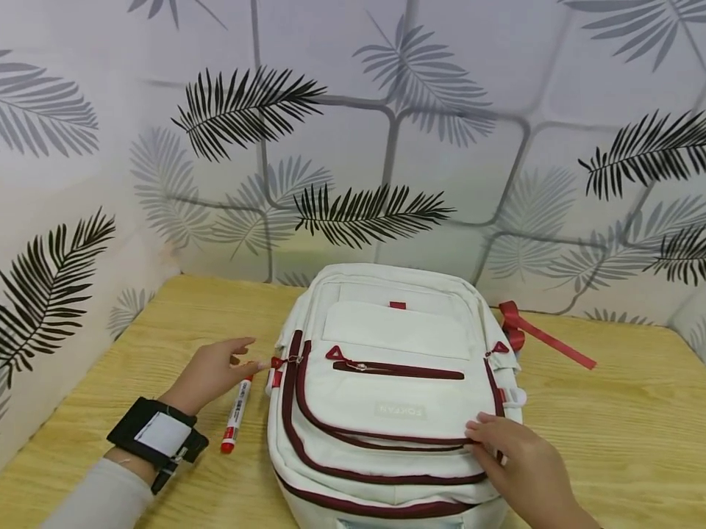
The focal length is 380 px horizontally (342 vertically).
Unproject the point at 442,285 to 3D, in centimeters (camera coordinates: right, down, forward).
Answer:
(16.1, 4.1, 67.2)

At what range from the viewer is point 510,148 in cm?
54.7

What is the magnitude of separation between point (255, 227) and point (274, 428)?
381 millimetres

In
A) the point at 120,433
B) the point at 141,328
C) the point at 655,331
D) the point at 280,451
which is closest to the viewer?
the point at 120,433

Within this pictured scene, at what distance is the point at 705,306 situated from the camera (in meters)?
0.67

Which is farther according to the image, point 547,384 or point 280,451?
point 547,384

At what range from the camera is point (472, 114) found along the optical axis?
0.52 meters

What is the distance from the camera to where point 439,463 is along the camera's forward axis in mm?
388

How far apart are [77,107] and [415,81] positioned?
0.41 m

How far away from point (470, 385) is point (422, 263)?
11.91 inches

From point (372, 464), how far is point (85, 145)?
519 millimetres

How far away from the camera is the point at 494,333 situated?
0.58 metres

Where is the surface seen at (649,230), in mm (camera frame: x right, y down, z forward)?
(473, -60, 588)

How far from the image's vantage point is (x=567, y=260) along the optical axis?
645 millimetres

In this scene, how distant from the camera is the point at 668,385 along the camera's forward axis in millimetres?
607

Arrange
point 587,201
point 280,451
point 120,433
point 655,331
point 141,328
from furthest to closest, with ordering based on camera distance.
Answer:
point 655,331
point 141,328
point 587,201
point 280,451
point 120,433

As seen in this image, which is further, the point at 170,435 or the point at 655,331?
the point at 655,331

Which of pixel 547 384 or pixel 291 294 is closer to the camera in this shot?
pixel 547 384

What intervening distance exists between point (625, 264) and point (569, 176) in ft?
0.71

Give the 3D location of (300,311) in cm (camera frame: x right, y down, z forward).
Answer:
(-8.1, 8.1, 59.3)

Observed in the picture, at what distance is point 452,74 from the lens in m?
0.49

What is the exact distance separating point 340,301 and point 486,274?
0.29m

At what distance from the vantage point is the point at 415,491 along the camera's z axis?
15.08 inches
